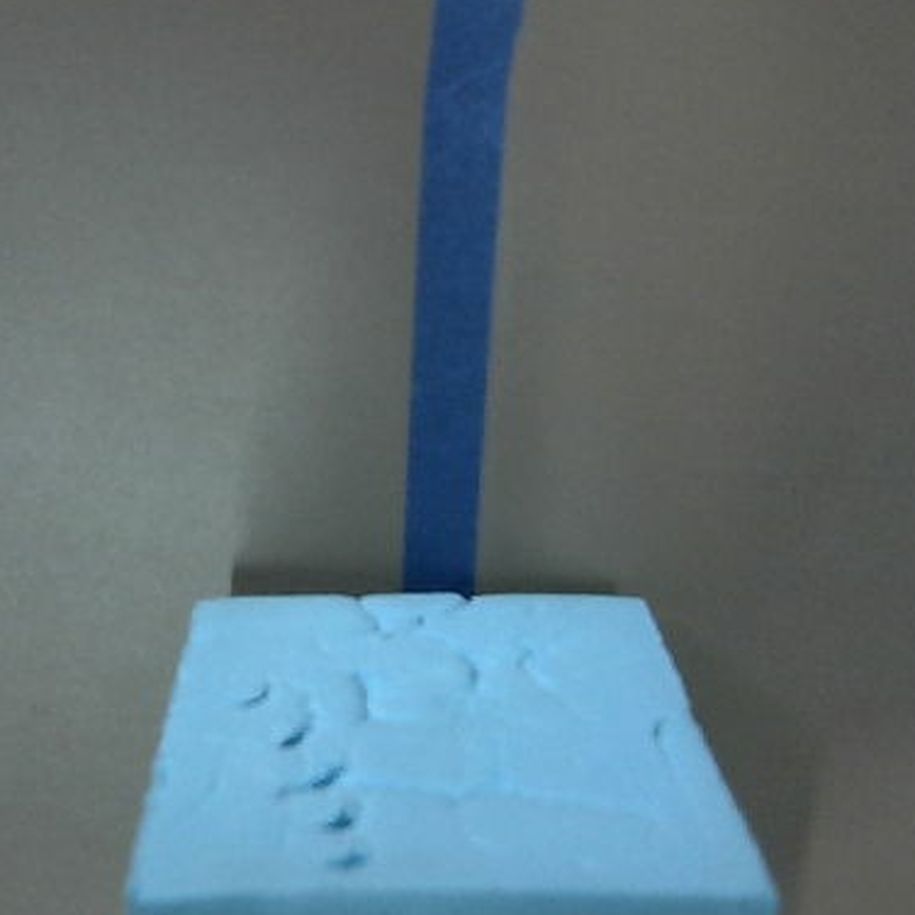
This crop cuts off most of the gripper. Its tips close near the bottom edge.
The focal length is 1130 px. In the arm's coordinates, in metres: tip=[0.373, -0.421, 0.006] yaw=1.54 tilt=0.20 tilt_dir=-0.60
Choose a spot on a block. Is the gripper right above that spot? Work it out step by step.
Block: pixel (444, 845)
Going straight down, the gripper lands at: (422, 865)
Offset right in the image ~ 0.004 m
Offset up in the image ~ 0.041 m
Image right, in the arm's axes = (cos(yaw), sin(yaw)) = (cos(1.54), sin(1.54)) = (0.031, 1.000)
Image up, in the arm's axes = (-sin(yaw), cos(yaw)) = (-1.000, 0.031)
Move = offset right * image right + offset up * image up = 0.004 * (0.031, 1.000) + 0.041 * (-1.000, 0.031) = (-0.041, 0.005) m
New position = tip + move = (0.373, -0.421) + (-0.041, 0.005) = (0.332, -0.416) m
Distance to move = sqrt((-0.041)**2 + 0.005**2) = 0.041 m
Lined up (within 0.02 m)? 0.041 >= 0.02, so no
